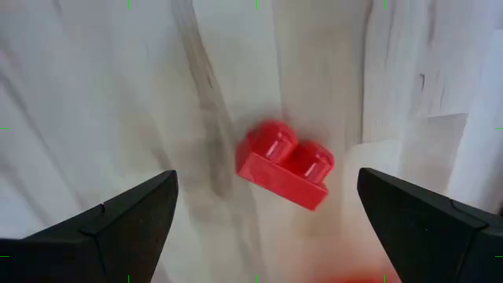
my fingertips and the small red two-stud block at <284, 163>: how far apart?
0.054 meters
